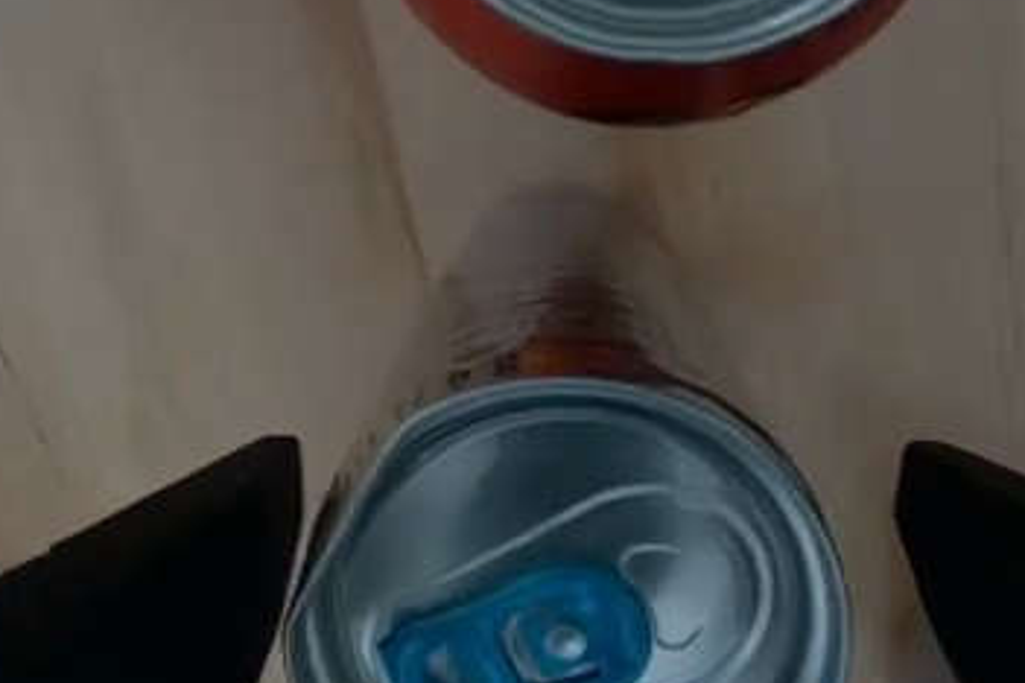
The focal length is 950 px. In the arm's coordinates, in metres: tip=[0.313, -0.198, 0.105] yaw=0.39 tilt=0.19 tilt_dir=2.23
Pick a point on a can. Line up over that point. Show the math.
Can: at (565, 640)
Going straight down, the gripper lands at: (610, 489)
Gap right in the picture: about -0.005 m
Gap up in the picture: about -0.006 m
Picture right, in the arm's axes = (cos(yaw), sin(yaw)) = (cos(0.39), sin(0.39)) = (0.925, 0.380)
Picture up, in the arm's axes = (-sin(yaw), cos(yaw)) = (-0.380, 0.925)
Move = gap right * picture right + gap up * picture up = -0.005 * (0.925, 0.380) + (-0.006) * (-0.380, 0.925) = (-0.002, -0.007) m
Target = tip + move = (0.313, -0.198) + (-0.002, -0.007) = (0.311, -0.205) m
Length of the move = sqrt((-0.002)^2 + (-0.007)^2) = 0.007 m
Lined up before the move (within 0.02 m)? 0.007 < 0.02, so yes
